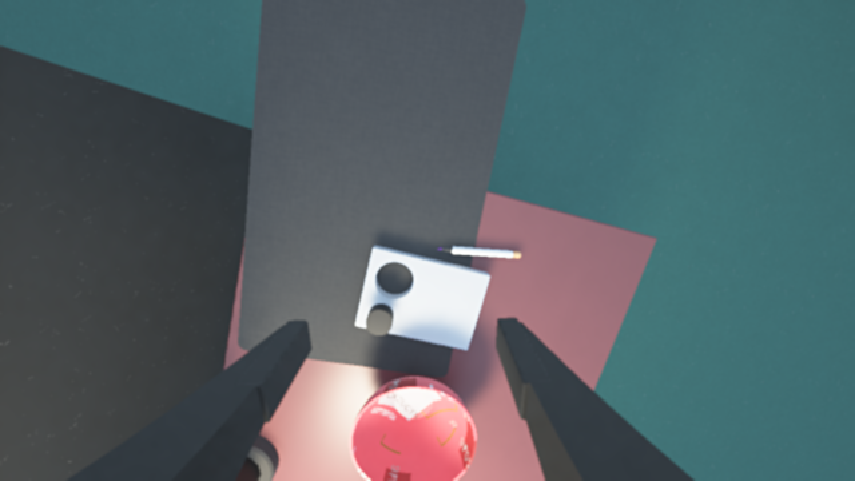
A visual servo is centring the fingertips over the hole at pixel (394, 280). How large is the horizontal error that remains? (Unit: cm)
7
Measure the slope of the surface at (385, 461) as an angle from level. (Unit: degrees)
63
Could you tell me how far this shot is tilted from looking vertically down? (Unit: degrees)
11
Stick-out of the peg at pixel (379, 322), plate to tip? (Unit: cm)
2
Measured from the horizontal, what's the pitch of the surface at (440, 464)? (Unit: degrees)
65
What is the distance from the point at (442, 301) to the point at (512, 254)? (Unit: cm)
11
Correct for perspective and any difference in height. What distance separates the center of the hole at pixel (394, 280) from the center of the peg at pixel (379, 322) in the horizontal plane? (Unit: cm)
5
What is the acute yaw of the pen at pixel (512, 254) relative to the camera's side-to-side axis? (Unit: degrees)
5
